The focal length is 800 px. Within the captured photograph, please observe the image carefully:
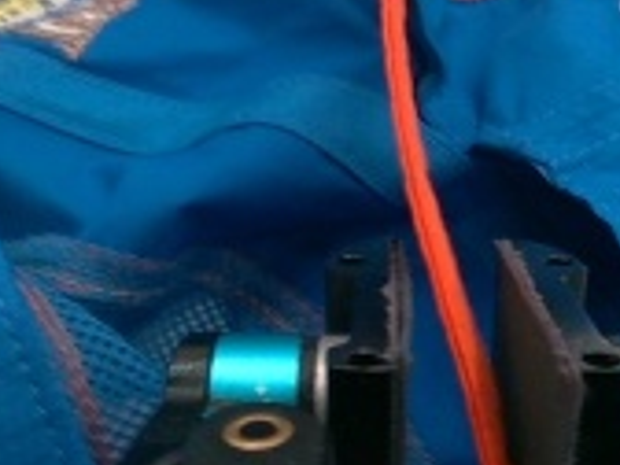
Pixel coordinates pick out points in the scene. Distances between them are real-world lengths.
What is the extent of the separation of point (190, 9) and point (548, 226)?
3.60 inches

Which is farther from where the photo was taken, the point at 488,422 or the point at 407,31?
the point at 407,31

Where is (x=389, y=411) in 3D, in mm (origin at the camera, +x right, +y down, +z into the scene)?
(8, 17, 76)

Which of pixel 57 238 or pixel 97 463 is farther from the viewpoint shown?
pixel 57 238

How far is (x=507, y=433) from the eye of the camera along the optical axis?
91 millimetres

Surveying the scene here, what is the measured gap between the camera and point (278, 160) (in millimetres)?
114

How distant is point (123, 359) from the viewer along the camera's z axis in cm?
9.6

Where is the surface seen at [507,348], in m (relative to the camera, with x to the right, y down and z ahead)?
(0.023, 0.014, 0.092)

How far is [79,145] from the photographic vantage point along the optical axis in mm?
133

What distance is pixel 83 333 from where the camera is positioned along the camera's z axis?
9.5 centimetres

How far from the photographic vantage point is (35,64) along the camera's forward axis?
0.487 feet

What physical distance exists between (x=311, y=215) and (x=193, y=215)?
17mm

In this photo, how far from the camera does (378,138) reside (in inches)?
4.63

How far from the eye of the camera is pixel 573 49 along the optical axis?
4.88 inches

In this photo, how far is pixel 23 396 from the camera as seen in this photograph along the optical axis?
10.8 cm

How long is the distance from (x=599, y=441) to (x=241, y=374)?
0.04 metres

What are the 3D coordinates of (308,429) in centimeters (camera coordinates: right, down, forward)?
(0.0, 1.7, 6.8)

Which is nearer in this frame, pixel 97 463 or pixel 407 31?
pixel 97 463

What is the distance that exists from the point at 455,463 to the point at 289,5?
10.3 cm

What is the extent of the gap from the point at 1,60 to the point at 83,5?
0.02 m

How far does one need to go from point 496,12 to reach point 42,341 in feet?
0.31
